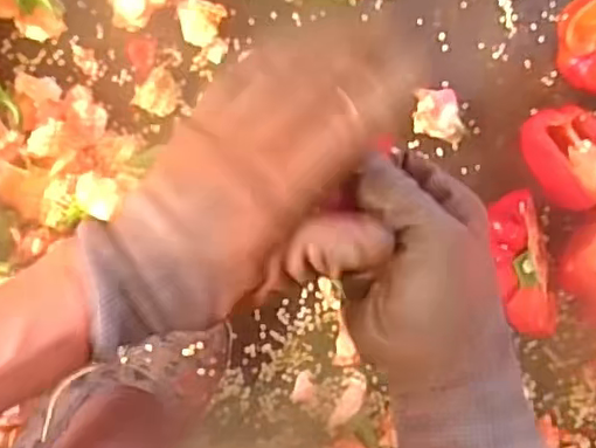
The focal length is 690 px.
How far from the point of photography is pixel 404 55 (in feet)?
1.726

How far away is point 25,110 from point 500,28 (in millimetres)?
356

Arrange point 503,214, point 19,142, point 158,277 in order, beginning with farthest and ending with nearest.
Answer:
point 503,214, point 19,142, point 158,277

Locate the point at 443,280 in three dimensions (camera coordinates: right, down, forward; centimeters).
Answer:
(6.0, 2.3, 29.6)

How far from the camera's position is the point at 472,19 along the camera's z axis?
54.0cm

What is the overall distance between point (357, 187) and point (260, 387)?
0.746 feet

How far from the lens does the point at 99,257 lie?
0.920 ft

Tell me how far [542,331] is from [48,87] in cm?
38.1

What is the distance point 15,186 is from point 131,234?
0.190m

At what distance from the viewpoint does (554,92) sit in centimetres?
54.5

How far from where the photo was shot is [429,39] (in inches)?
20.94

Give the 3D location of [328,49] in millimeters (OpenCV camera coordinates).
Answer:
(22, -127, 513)

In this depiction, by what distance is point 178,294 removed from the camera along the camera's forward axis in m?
0.286

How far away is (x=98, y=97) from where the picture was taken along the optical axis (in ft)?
1.558

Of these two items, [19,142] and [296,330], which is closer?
[19,142]

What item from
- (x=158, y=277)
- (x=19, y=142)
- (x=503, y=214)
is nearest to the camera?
(x=158, y=277)

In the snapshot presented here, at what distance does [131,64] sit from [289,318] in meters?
0.211

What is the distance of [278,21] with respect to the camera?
506 millimetres

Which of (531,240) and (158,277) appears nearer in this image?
(158,277)

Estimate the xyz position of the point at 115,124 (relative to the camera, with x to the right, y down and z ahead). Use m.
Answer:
(-0.129, -0.070, 0.479)

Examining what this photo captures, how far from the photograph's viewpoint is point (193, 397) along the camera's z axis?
44.2 centimetres

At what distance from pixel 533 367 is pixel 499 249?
4.10 inches

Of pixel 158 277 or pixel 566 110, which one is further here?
pixel 566 110
